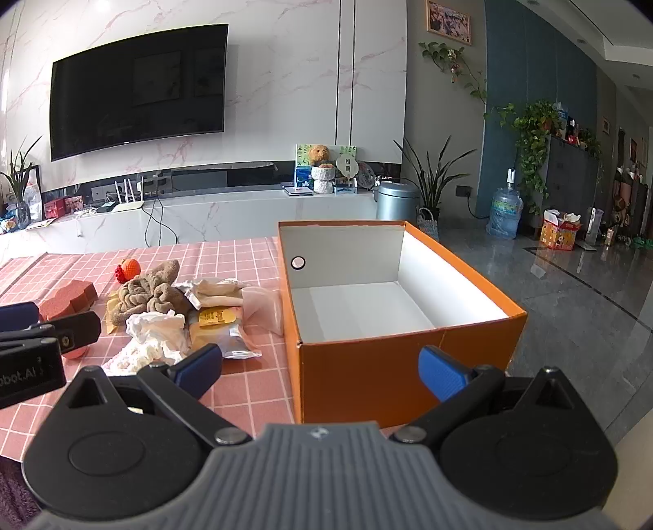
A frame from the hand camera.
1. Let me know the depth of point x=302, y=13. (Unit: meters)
The depth of point x=302, y=13 is 1.39 m.
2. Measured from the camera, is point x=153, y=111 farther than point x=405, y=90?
No.
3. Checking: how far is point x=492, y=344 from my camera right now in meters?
Seen from the camera, point x=492, y=344 lies at a depth of 0.24 m.
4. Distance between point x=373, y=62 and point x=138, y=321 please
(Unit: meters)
Between point x=373, y=62 and point x=138, y=321, the distance is 2.06 m.
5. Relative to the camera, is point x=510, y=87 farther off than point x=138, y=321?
Yes.
